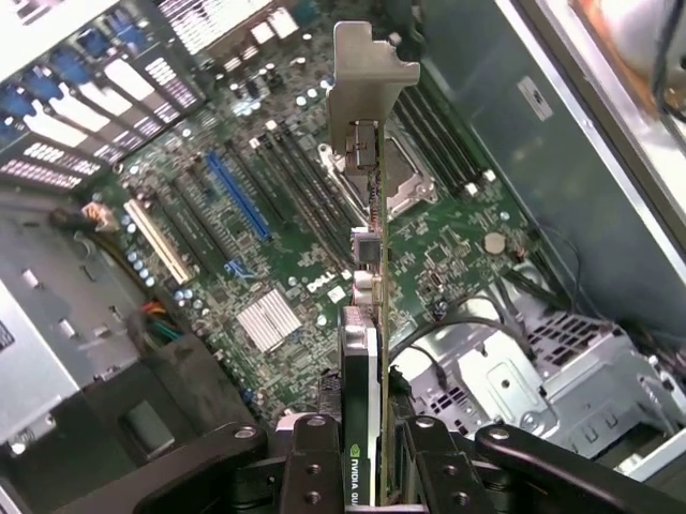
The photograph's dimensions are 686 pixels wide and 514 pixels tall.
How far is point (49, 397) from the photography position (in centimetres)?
23.7

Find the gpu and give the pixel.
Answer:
(370, 268)

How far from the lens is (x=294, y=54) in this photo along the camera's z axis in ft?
1.253

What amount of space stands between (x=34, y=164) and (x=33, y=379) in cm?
16.1

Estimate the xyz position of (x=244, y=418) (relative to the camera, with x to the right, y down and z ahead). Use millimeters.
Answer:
(-80, 128, 345)

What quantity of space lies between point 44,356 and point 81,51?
184mm

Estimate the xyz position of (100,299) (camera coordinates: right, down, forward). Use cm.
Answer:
(-18.3, 2.8, 31.6)

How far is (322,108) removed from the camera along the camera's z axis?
38.3 cm

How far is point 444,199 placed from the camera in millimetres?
388

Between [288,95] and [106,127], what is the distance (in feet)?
0.504

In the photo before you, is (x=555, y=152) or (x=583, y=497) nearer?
(x=583, y=497)

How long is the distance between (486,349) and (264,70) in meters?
0.301

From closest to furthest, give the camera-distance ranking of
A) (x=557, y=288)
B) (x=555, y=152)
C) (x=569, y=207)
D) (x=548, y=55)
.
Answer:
(x=548, y=55) < (x=555, y=152) < (x=569, y=207) < (x=557, y=288)

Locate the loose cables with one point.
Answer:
(472, 322)

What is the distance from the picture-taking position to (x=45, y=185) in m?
0.335

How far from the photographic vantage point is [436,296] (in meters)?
0.390

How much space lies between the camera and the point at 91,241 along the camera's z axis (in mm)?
343

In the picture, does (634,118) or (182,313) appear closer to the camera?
(182,313)

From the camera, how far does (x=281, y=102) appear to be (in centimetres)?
38.2
